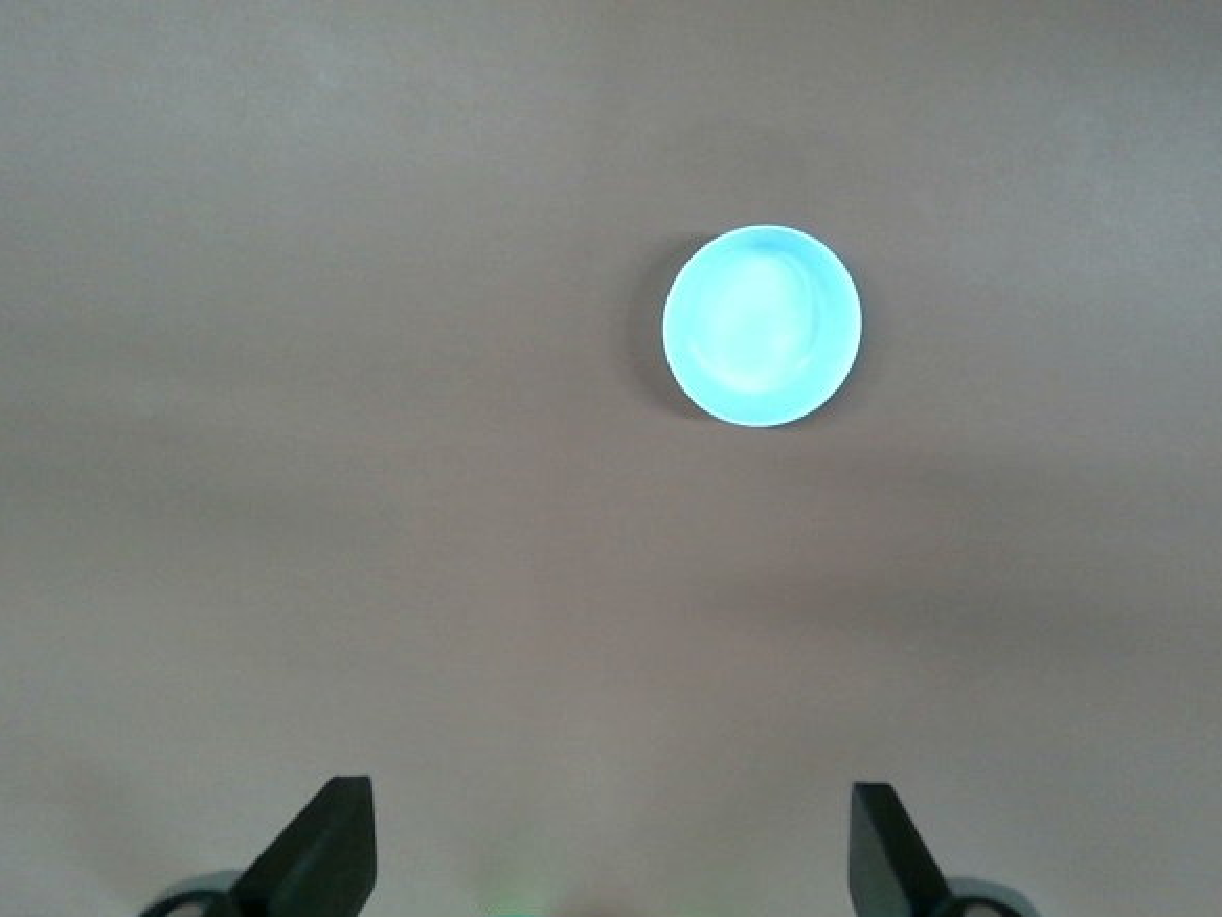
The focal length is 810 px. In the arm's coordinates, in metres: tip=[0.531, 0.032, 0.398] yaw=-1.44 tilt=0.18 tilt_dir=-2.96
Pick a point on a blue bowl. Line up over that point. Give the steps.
Blue bowl: at (762, 325)
Where the gripper would land: (643, 421)
Offset right in the image ≈ 0.079 m
Offset up in the image ≈ 0.063 m
Image right, in the arm's axes = (cos(yaw), sin(yaw)) = (cos(-1.44), sin(-1.44)) = (0.130, -0.991)
Image up, in the arm's axes = (-sin(yaw), cos(yaw)) = (0.991, 0.130)
Move = offset right × image right + offset up × image up = 0.079 × (0.130, -0.991) + 0.063 × (0.991, 0.130) = (0.073, -0.070) m
Goal = tip + move = (0.531, 0.032) + (0.073, -0.070) = (0.604, -0.038) m
Distance to move = √(0.073² + (-0.070)²) = 0.101 m
Lined up before moving (within 0.02 m)? 0.101 ≥ 0.02, so no
